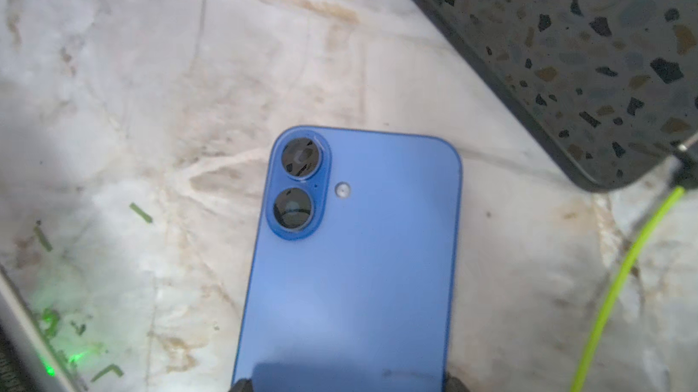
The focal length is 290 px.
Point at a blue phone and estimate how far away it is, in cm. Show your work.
Location: (344, 309)
Edges: (245, 304), (449, 322)
Apparent size = sqrt((449 - 245)^2 + (322 - 304)^2) = 205 px
Real size ≈ 7.0 cm
Depth = focal length * real size / apparent size = 290 * 7.0 / 205 = 9.9 cm
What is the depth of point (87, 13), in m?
0.136
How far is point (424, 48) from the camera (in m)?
0.114
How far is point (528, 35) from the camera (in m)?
0.104
